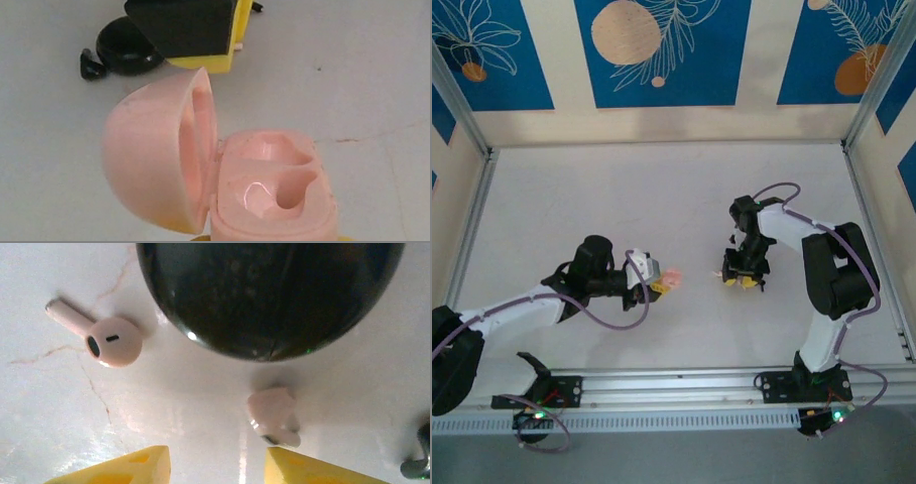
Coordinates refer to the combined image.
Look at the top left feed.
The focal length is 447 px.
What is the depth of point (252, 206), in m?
0.074
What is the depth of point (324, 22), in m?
0.344
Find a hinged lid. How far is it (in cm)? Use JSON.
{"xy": [160, 152], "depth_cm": 7.2}
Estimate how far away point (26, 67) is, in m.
0.307
